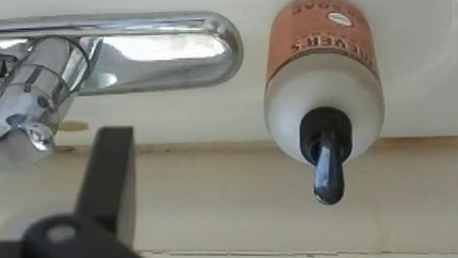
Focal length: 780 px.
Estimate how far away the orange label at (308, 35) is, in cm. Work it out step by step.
Actual span ≈ 6.0 cm
Edge pixels: (270, 37), (372, 34)
Span in pixels = √((372 - 270)² + (37 - 34)²) = 102 px
Depth = focal length · actual span / span in pixels = 780 · 6.0 / 102 = 45.9 cm
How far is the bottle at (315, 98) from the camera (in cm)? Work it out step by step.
Actual span ≈ 6.2 cm
Edge pixels: (264, 98), (382, 98)
Span in pixels = 382 - 264 = 118 px
Depth = focal length · actual span / span in pixels = 780 · 6.2 / 118 = 41.0 cm
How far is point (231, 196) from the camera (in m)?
0.547
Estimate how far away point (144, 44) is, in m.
0.537
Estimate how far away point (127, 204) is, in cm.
13.7
